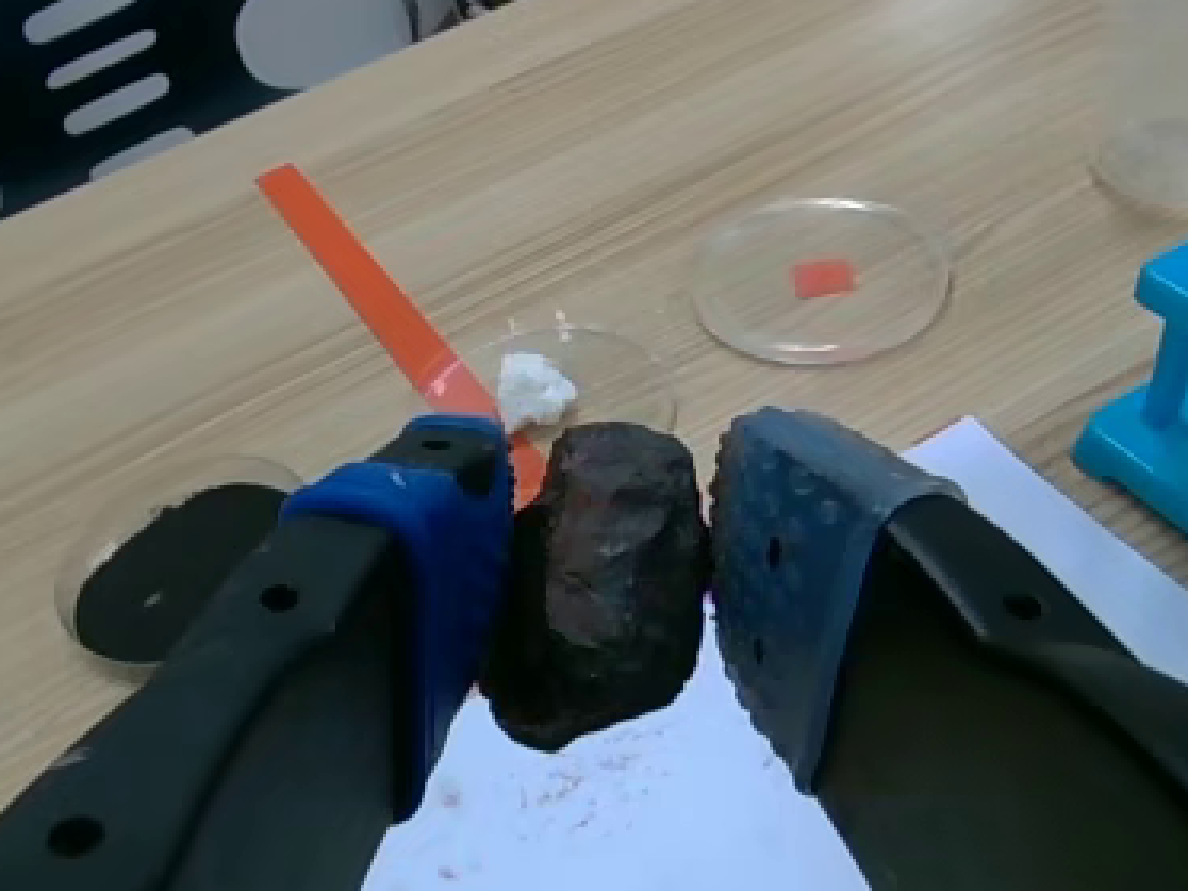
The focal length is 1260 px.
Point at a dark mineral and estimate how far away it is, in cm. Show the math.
Position in the image: (598, 640)
Edge pixels: (512, 571), (699, 612)
Size in pixels = √((699 - 512)² + (612 - 571)²) = 191 px
Physical size ≈ 2.2 cm
Depth = focal length × physical size / size in pixels = 1260 × 2.2 / 191 = 14.5 cm
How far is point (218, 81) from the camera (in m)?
1.232
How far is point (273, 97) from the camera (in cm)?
125.1
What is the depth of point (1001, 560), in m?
0.106
